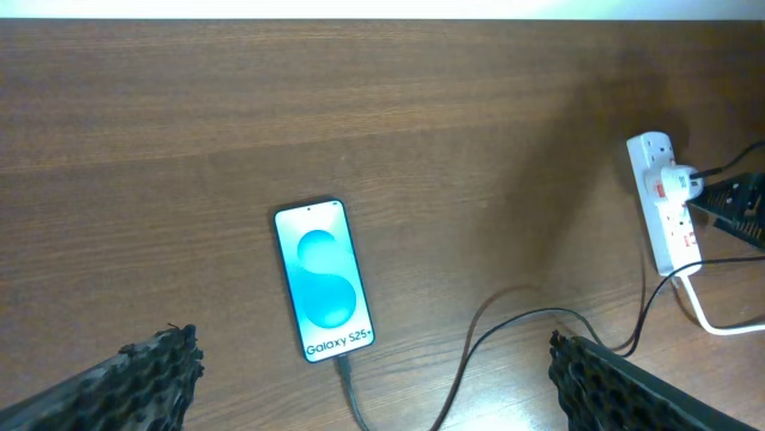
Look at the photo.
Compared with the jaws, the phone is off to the left.
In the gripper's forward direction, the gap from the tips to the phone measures 24.9 cm.
